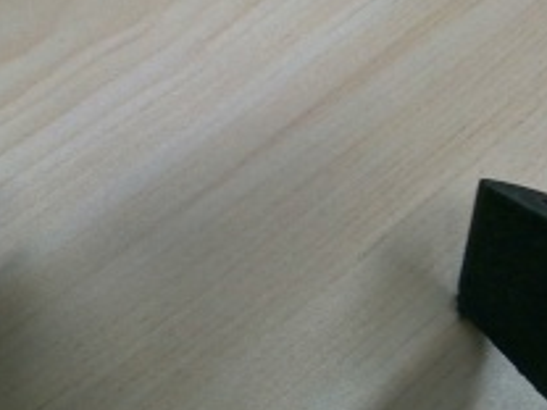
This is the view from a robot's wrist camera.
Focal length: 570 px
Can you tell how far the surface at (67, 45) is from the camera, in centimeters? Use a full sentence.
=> Relative to the camera, the surface at (67, 45) sits at a depth of 11.9 cm.
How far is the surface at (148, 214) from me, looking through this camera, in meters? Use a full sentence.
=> The camera sees the surface at (148, 214) at a depth of 0.107 m.
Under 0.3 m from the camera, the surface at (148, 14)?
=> yes
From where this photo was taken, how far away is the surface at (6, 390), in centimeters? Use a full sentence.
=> Looking through the camera, the surface at (6, 390) is about 9.1 cm away.
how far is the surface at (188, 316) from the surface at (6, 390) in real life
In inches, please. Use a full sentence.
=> The straight-line distance between the surface at (6, 390) and the surface at (188, 316) is 1.3 in.
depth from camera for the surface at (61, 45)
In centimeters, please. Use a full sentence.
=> Measured from the camera, the surface at (61, 45) is 11.9 cm away.
